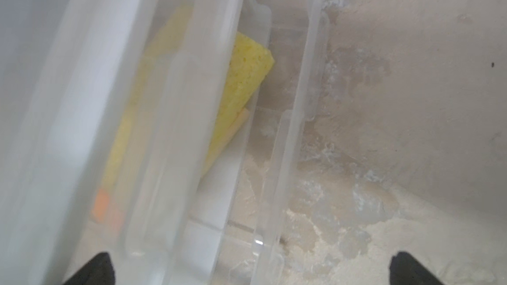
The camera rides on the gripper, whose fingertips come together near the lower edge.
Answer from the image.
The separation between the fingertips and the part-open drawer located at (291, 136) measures 12.0 cm.
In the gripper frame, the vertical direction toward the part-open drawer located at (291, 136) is down.
